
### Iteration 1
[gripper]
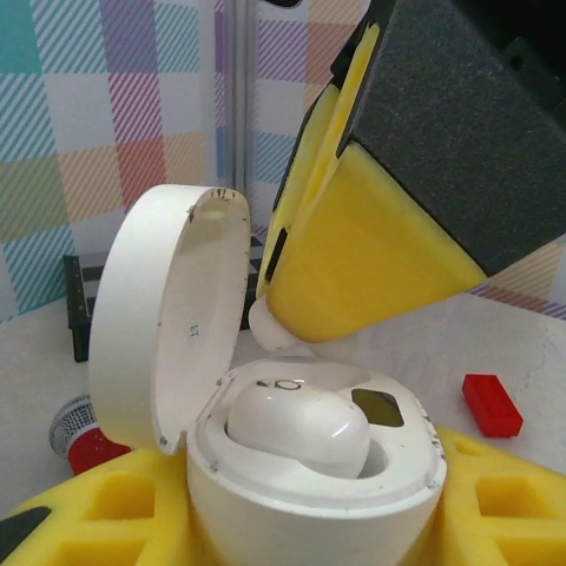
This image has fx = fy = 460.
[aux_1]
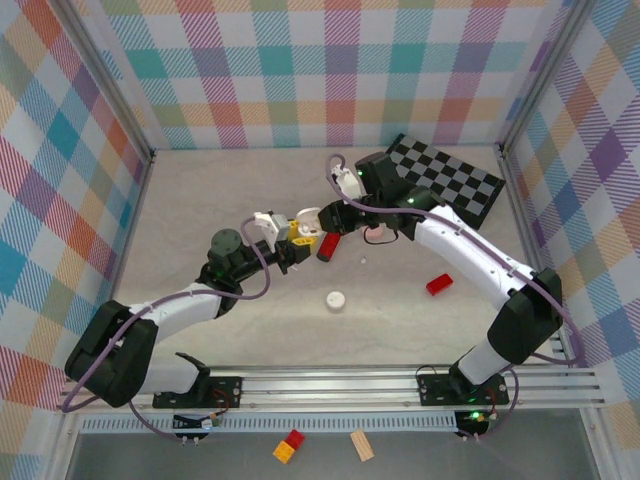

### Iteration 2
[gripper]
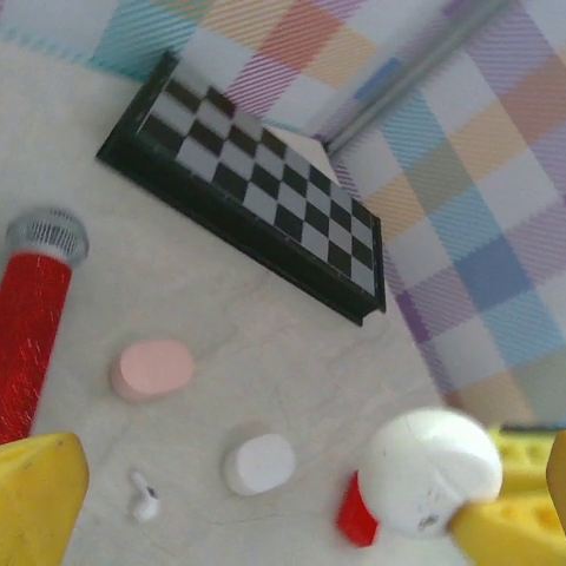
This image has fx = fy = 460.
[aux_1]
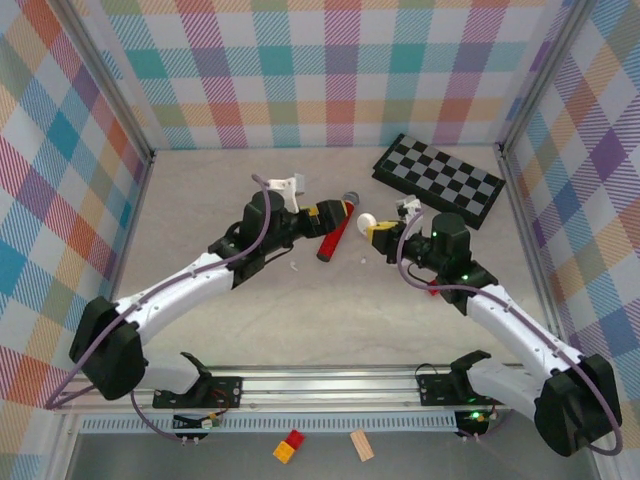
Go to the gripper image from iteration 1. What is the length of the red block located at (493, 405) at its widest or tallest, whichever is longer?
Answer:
About 6.9 cm
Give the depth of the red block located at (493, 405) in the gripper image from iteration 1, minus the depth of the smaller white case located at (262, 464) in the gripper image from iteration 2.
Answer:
5.7 cm
